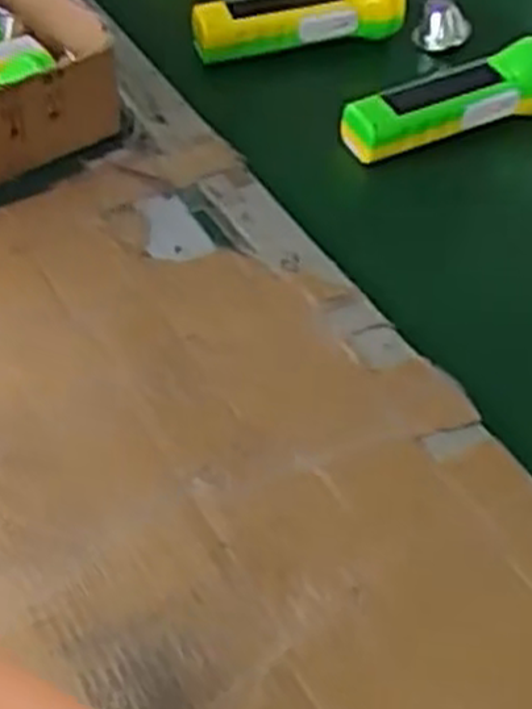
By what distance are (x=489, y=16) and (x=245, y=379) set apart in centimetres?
63.2

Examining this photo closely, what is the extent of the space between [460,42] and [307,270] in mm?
304

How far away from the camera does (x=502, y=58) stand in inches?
28.93

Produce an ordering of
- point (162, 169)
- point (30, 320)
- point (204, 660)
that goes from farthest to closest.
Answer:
point (162, 169) > point (30, 320) > point (204, 660)

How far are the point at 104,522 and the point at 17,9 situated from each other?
0.436 m

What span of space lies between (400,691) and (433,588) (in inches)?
2.39

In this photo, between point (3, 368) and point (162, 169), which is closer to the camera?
point (3, 368)

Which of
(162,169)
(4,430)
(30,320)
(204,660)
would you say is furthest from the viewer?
(162,169)

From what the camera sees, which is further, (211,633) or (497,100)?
(497,100)

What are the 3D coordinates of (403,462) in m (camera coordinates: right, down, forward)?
(0.076, 0.062, 0.525)

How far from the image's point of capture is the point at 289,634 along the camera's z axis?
44.3 cm

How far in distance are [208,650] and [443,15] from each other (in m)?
0.570

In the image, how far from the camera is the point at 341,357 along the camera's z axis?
1.904 feet

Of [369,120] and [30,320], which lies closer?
[30,320]

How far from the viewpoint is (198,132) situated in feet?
2.333

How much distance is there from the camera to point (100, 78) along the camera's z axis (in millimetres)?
646

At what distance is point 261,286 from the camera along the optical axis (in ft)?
2.028

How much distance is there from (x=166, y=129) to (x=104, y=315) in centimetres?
18.4

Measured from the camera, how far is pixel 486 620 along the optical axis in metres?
0.458

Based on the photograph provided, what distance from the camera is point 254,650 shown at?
43.5 centimetres

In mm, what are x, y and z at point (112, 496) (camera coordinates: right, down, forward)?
(-83, 77, 493)

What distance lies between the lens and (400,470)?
521 mm

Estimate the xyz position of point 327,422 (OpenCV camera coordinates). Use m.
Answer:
(0.035, 0.041, 0.545)
